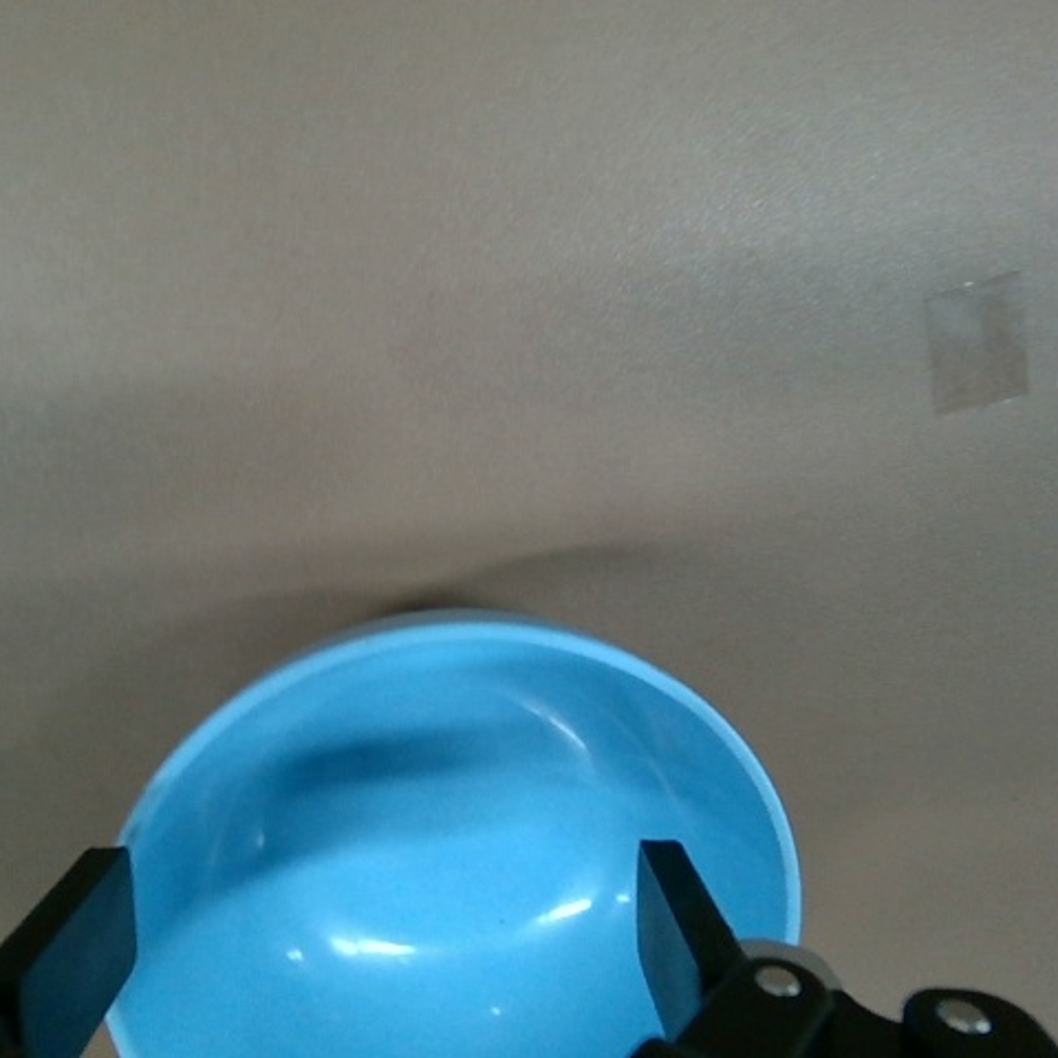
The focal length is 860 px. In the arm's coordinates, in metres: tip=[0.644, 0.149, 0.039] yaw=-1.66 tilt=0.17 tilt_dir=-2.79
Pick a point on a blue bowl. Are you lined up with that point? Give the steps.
Blue bowl: at (384, 854)
Spot straight below the gripper: (387, 772)
Error right in the image ≈ -0.001 m
Error up in the image ≈ -0.021 m
Image right, in the arm's axes = (cos(yaw), sin(yaw)) = (cos(-1.66), sin(-1.66)) = (-0.089, -0.996)
Image up, in the arm's axes = (-sin(yaw), cos(yaw)) = (0.996, -0.089)
Move = error right × image right + error up × image up = -0.001 × (-0.089, -0.996) + (-0.021) × (0.996, -0.089) = (-0.021, 0.003) m
Goal = tip + move = (0.644, 0.149) + (-0.021, 0.003) = (0.623, 0.152) m
Distance to move = √((-0.021)² + 0.003²) = 0.021 m
Lined up (within 0.02 m)? 0.021 ≥ 0.02, so no
